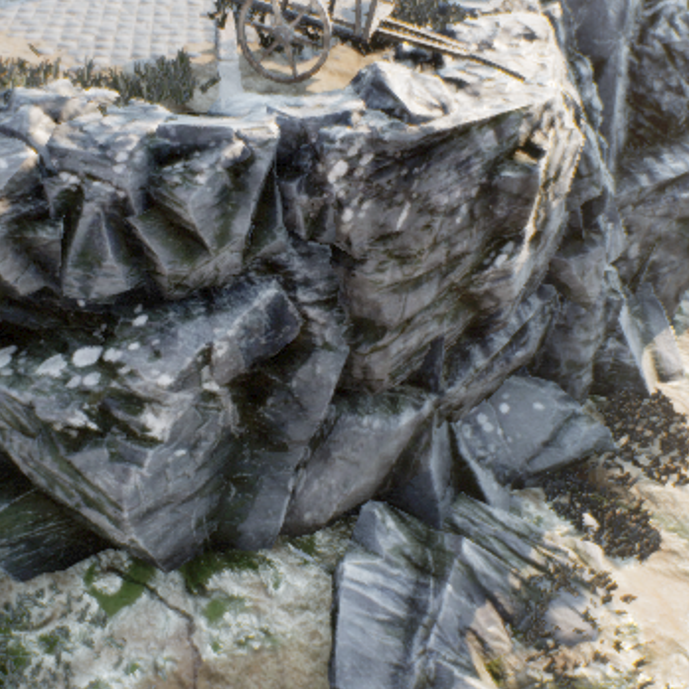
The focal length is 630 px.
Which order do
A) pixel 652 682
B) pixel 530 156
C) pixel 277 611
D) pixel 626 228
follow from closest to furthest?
pixel 530 156 < pixel 277 611 < pixel 652 682 < pixel 626 228

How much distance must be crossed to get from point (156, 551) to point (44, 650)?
6.60 feet

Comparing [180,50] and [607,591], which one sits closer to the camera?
[180,50]

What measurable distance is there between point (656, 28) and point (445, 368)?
27.7ft

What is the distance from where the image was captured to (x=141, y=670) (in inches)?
343

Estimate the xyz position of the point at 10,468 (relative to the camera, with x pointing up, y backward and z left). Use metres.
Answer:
(-1.78, -8.51, 4.80)

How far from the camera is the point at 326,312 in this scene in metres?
8.25

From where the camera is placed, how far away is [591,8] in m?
12.4

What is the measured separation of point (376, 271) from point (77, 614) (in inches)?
261

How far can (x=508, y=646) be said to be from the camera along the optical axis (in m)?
10.9

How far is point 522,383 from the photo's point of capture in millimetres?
12944

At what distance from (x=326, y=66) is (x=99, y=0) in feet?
12.9

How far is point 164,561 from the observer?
957cm

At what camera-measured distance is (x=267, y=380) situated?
8590mm

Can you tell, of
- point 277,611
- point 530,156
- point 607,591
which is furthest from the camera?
point 607,591

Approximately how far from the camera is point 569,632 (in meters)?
11.2

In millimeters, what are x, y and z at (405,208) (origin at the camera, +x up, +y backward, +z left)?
(1613, -7513, -654)

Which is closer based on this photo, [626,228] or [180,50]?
[180,50]

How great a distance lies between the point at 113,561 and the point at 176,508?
1917 millimetres

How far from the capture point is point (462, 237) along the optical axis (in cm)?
833

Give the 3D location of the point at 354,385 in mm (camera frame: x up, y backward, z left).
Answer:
(-598, -9665, -66)

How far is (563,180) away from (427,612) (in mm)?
6940

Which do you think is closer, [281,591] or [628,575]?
[281,591]
